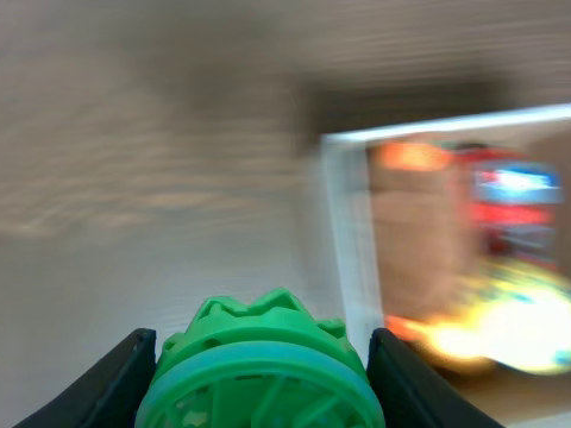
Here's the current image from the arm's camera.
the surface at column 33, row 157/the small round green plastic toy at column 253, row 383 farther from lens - The surface at column 33, row 157.
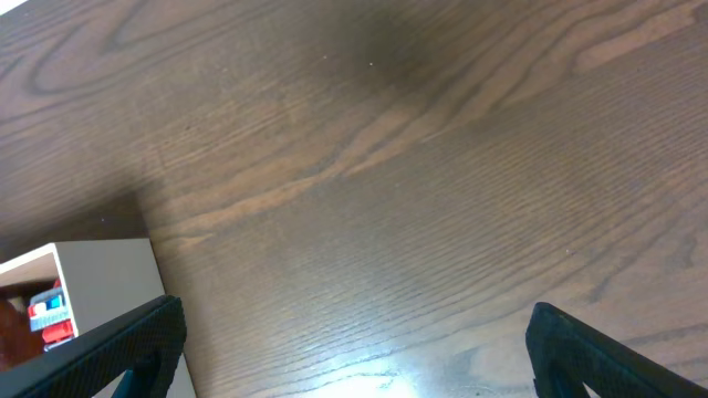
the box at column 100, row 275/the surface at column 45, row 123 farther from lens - The surface at column 45, row 123.
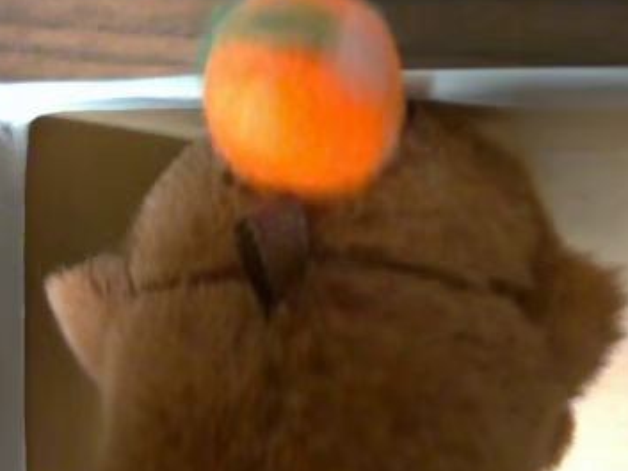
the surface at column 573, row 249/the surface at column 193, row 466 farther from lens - The surface at column 573, row 249.
